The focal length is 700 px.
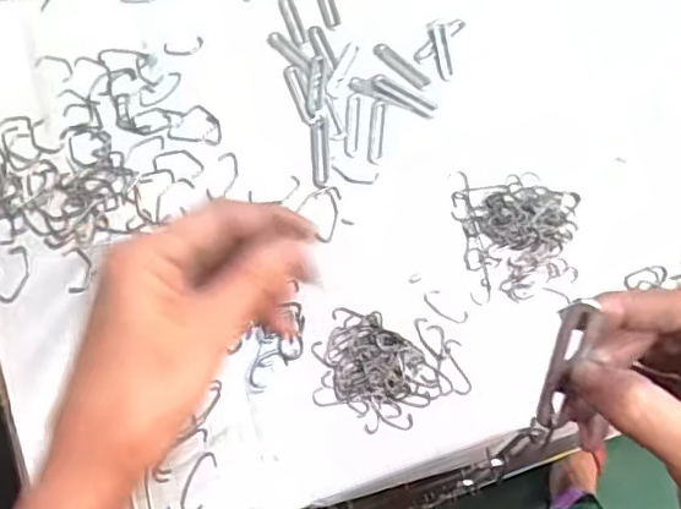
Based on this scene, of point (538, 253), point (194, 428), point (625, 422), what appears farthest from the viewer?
point (538, 253)

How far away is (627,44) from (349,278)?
31.3cm

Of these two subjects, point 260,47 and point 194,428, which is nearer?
point 194,428

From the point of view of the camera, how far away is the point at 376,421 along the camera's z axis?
1.428ft

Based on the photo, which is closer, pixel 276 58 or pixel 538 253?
pixel 538 253

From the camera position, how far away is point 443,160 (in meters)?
0.520

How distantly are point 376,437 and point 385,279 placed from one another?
0.108m

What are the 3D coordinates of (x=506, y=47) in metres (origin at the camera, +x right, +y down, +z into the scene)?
(0.135, -0.169, 0.569)

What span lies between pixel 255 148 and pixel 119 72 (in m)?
0.133

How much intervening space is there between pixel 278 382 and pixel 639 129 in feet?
1.082

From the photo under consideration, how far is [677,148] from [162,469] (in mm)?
429

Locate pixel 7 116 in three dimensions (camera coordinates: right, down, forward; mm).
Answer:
(-255, -106, 537)

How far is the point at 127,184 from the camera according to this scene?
510 mm

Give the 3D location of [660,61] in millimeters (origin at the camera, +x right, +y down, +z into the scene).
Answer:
(259, -156, 566)

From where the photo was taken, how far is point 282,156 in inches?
20.61

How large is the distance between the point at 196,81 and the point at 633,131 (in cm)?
33.9

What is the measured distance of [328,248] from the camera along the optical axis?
0.490 metres

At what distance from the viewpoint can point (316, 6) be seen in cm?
59.1

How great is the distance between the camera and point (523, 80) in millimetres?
553

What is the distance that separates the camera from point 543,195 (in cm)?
50.5

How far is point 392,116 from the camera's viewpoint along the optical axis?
541mm

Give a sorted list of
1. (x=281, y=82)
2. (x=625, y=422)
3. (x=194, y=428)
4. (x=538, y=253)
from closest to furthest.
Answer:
(x=625, y=422)
(x=194, y=428)
(x=538, y=253)
(x=281, y=82)

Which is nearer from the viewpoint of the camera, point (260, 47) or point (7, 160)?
point (7, 160)
